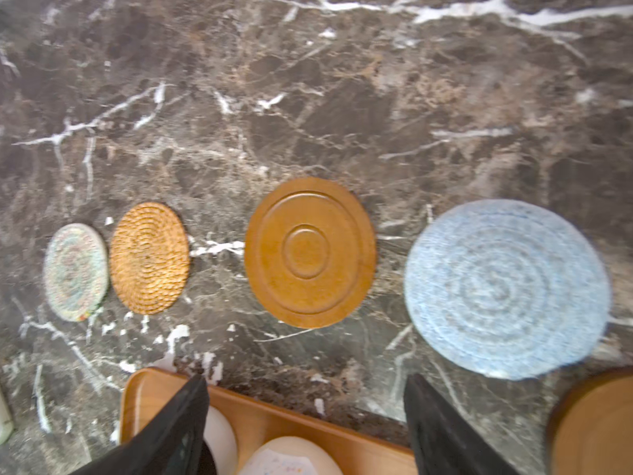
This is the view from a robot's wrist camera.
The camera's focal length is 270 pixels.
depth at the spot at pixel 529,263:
0.17 meters
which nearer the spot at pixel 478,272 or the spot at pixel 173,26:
The spot at pixel 478,272
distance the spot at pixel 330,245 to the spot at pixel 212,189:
0.13 meters
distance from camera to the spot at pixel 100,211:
0.29 meters
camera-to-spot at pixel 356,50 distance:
0.21 meters
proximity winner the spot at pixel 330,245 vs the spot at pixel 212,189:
The spot at pixel 330,245
